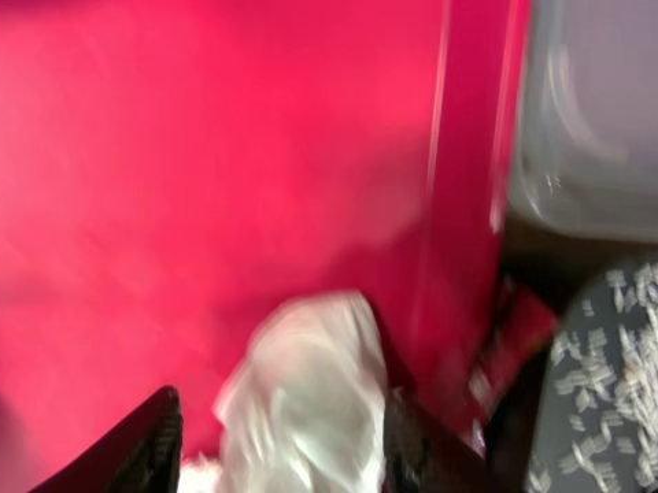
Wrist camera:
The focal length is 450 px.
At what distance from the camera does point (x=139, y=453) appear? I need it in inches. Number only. 2.6
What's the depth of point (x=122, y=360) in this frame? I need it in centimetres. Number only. 11.9
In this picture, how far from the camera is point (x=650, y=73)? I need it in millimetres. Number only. 149
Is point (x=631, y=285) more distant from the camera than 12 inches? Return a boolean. False
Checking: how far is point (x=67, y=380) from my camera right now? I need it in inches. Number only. 4.6
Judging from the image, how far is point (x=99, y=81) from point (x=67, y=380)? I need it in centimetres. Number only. 8.1
